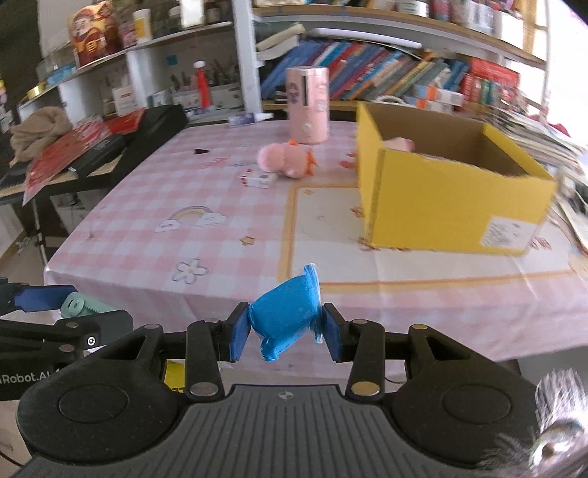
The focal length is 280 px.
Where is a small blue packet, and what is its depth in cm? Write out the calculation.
Location: (286, 313)
Endpoints: (253, 328), (321, 300)
Size in the image = √((321 - 253)² + (328 - 300)²) = 74 px
Actual size ≈ 3.6 cm
Depth = focal length · actual size / size in the image = 280 · 3.6 / 74 = 13.6 cm
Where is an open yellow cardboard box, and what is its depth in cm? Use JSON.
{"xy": [441, 206], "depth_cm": 25.0}
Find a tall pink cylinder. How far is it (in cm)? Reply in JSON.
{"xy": [308, 105], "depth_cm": 49.3}
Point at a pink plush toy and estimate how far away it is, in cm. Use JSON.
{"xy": [285, 160], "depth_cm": 41.0}
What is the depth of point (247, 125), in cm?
68.6
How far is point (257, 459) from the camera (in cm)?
3.7
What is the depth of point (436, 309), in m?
0.237
